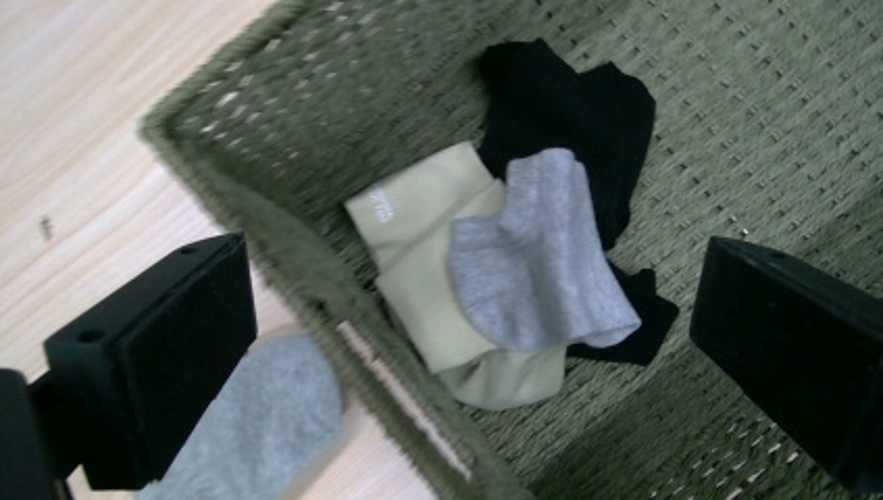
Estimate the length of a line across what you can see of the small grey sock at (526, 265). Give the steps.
Actual size ≈ 6.9 cm
Edge pixels: (456, 292), (599, 239)
Size in pixels = √((599 - 456)² + (292 - 239)²) = 153 px
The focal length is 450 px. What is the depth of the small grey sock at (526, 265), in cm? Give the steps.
Distance = focal length · actual size / size in pixels = 450 · 6.9 / 153 = 20.3 cm
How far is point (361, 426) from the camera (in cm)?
26.2
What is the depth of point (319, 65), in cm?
18.7
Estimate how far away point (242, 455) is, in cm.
26.4
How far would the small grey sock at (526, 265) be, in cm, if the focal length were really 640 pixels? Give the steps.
Distance = focal length · actual size / size in pixels = 640 · 6.9 / 153 = 28.9 cm
